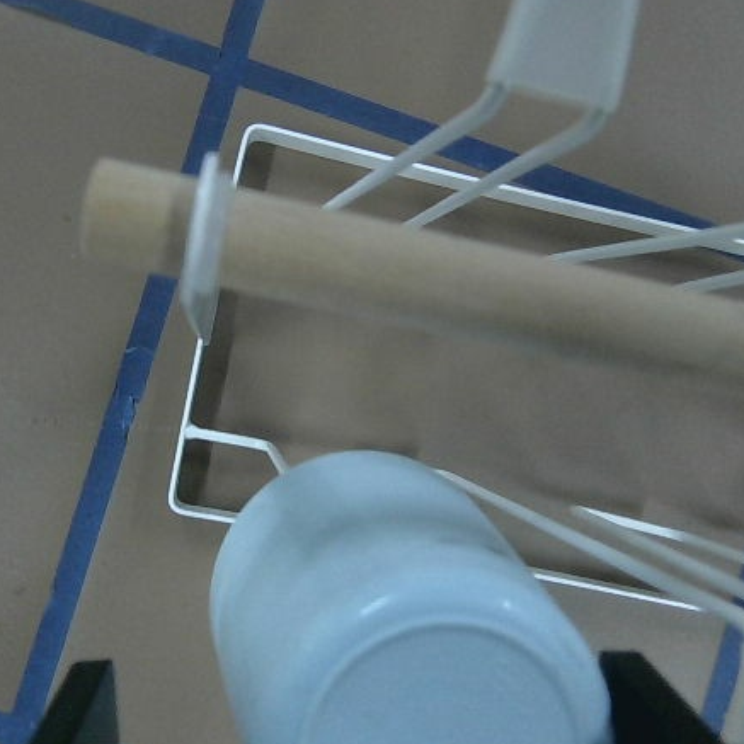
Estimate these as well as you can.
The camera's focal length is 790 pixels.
Input: How far to the left or right of where the gripper is pointing is the wooden rod at pixel (x=307, y=256)? Tell me briefly.
Output: 10 millimetres to the left.
Input: Up or down from the gripper's aim in the wrist cam: how far to the wooden rod at pixel (x=307, y=256)? Tell me briefly.
Output: Go 80 millimetres up.
